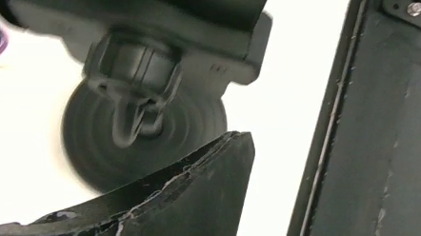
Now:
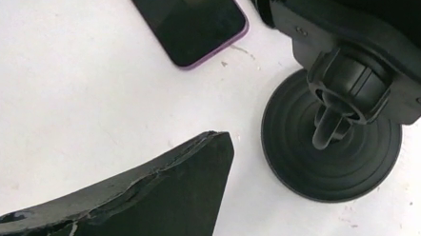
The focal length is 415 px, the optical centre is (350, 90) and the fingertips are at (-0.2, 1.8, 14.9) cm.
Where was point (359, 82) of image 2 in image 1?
[142, 65]
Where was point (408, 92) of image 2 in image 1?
[200, 64]
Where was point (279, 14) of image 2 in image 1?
[27, 13]
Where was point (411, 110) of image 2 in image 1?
[217, 81]
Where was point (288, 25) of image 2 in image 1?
[44, 23]
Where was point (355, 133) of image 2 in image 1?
[177, 121]
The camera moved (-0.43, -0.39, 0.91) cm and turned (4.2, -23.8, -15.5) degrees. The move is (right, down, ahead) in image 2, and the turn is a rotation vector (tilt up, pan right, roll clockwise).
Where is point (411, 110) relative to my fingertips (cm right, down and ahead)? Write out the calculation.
Match in image 1: (217, 81)
Lens distortion: small, but there's too little parallax to triangulate reliably
Estimated depth ≈ 14.6 cm
Right of the camera = (x − centre x) × depth / focal length = (411 − 350) × 14.6 / 415 = 2.1 cm
Down from the camera = (y − centre y) × depth / focal length = (110 − 90) × 14.6 / 415 = 0.7 cm
From the fingertips = (right, down, depth) − fingertips = (2.1, 0.7, 14.6) − (-0.2, 1.8, 14.9) = (2.3, -1.1, -0.3) cm
If I closed now, would that point be between the fingertips? maybe
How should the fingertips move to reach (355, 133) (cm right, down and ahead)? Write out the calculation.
Match in image 1: (177, 121)
Lens distortion: small
Without the rotation = (177, 121) rotated by (-4.2, 23.8, 15.5) degrees = (351, 127)
Parallax in y = 127 − 133 = -6 px, too small to triangulate
Estimated depth ≈ 32.9 cm
Right of the camera = (x − centre x) × depth / focal length = (355 − 350) × 32.9 / 415 = 0.4 cm
Down from the camera = (y − centre y) × depth / focal length = (133 − 90) × 32.9 / 415 = 3.4 cm
From the fingertips = (right, down, depth) − fingertips = (0.4, 3.4, 32.9) − (-0.2, 1.8, 14.9) = (0.6, 1.6, 18.0) cm
If I closed now, would that point be between the fingertips? no
